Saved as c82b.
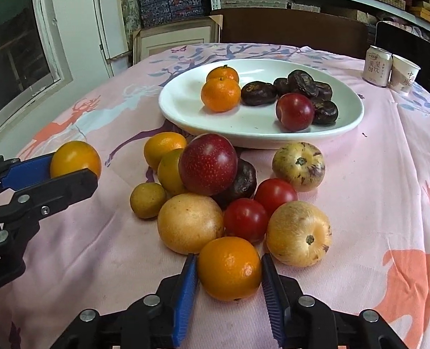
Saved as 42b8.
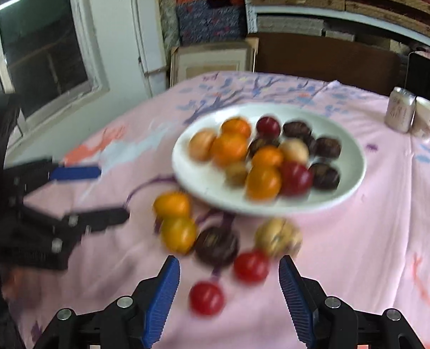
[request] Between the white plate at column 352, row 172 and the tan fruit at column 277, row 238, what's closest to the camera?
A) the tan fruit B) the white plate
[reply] A) the tan fruit
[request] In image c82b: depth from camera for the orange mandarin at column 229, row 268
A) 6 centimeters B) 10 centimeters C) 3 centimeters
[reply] B) 10 centimeters
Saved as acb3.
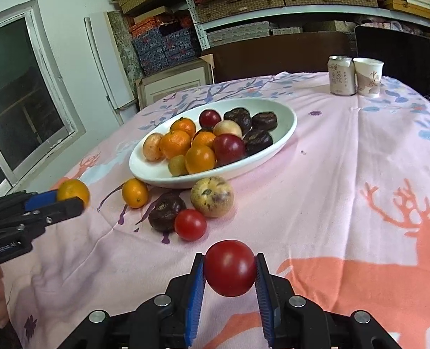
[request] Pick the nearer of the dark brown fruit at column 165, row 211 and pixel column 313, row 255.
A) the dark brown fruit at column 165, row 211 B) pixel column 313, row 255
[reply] B) pixel column 313, row 255
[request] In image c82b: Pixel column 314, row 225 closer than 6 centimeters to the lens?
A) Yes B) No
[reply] B) No
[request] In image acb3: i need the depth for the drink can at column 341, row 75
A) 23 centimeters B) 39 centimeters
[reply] B) 39 centimeters
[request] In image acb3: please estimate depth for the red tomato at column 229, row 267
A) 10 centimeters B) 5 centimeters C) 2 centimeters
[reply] A) 10 centimeters
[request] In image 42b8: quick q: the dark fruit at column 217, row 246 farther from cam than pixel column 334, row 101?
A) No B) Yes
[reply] A) No
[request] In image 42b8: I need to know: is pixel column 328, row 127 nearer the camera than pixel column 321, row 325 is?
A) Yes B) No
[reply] B) No
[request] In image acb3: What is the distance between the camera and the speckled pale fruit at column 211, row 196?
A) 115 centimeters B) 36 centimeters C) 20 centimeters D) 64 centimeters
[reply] C) 20 centimeters
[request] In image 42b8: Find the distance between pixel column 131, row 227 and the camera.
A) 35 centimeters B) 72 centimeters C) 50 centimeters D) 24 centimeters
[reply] D) 24 centimeters
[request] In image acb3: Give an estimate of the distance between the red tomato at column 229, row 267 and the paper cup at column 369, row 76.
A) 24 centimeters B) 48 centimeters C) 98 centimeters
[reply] B) 48 centimeters
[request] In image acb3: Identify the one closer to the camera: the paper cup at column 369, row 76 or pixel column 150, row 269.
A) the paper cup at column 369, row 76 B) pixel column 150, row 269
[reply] B) pixel column 150, row 269
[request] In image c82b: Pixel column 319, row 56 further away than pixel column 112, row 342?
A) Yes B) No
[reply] A) Yes
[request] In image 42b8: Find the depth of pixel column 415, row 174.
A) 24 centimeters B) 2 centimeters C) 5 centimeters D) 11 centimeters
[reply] A) 24 centimeters
